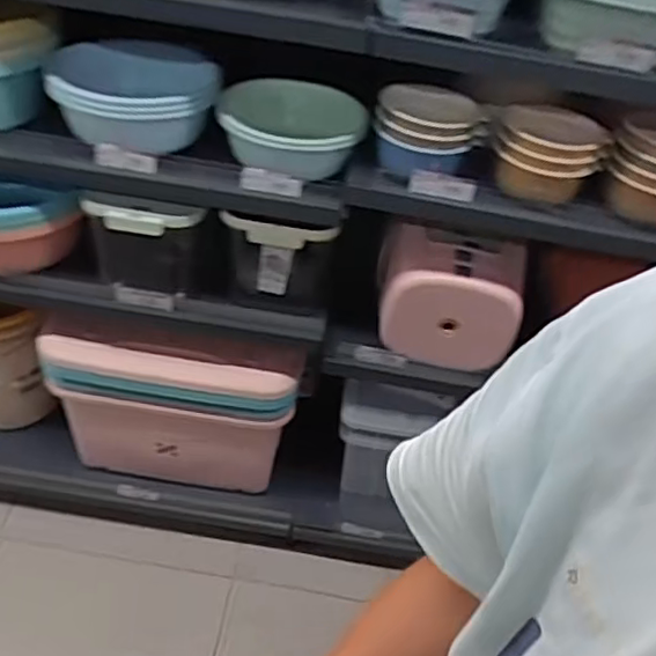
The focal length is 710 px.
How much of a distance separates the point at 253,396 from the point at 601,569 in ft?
4.15

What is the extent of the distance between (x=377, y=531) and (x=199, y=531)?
45.8cm

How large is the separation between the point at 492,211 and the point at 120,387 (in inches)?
34.42

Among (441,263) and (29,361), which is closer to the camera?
(441,263)

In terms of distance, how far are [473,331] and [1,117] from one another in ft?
3.12

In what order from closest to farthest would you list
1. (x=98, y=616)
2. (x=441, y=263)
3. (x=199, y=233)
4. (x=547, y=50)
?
(x=547, y=50)
(x=441, y=263)
(x=199, y=233)
(x=98, y=616)

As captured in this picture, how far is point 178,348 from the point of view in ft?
4.99

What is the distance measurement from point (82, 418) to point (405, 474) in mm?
1376

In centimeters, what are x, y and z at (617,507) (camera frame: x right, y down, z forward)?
(12.0, 7.4, 29.4)

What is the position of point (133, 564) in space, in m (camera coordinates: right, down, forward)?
(-0.490, 0.595, 1.788)

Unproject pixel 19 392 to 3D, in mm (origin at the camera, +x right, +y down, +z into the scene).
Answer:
(-788, 165, 1810)

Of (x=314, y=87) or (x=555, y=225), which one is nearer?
(x=555, y=225)

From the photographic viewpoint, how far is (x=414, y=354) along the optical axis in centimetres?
142.4

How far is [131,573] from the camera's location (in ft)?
5.81

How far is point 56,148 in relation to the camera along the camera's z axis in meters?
1.21

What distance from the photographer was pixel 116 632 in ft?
5.52

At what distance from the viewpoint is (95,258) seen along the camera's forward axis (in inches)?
57.86

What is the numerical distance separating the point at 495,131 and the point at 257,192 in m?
0.41

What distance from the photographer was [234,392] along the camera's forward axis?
152.8 centimetres

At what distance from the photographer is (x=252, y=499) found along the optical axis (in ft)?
5.90

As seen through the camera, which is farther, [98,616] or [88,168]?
[98,616]

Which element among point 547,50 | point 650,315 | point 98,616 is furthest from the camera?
point 98,616

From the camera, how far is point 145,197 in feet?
4.16
